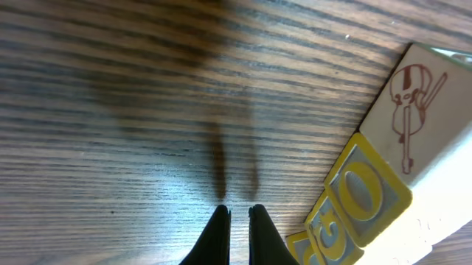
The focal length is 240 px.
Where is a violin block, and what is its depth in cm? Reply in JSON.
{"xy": [417, 124], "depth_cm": 6.1}
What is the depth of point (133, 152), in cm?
7.5
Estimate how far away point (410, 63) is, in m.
0.065
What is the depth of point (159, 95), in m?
0.064
